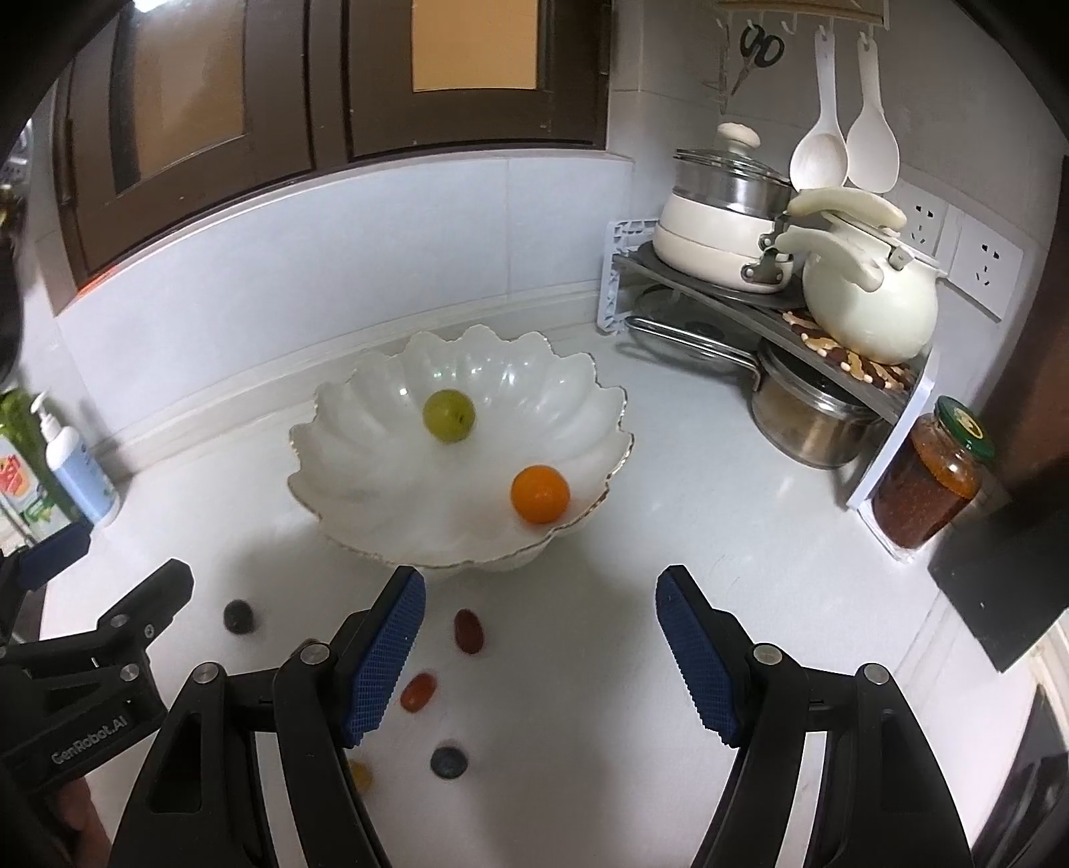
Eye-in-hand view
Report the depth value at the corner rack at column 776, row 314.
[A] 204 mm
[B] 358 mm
[B] 358 mm
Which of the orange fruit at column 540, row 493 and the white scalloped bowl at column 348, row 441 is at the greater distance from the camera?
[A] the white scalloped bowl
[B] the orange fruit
[A] the white scalloped bowl
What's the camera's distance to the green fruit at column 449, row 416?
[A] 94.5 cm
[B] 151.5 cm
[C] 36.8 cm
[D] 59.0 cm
[C] 36.8 cm
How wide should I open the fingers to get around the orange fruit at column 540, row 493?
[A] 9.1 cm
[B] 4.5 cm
[B] 4.5 cm
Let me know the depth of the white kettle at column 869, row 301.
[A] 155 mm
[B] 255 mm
[B] 255 mm
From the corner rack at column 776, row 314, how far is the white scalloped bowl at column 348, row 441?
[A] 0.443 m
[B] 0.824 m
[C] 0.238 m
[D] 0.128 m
[A] 0.443 m
